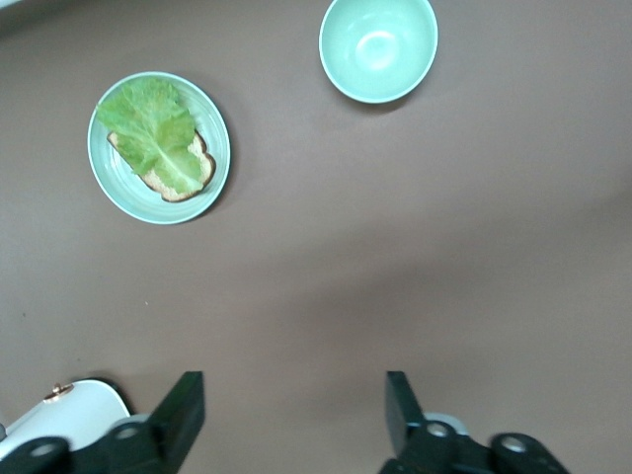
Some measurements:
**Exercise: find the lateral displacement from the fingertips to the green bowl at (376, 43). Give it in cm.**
right by 8.1

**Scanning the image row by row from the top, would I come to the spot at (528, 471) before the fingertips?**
no

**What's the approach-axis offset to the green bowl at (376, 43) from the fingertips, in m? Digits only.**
0.333

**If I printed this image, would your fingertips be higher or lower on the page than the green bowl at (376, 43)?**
lower

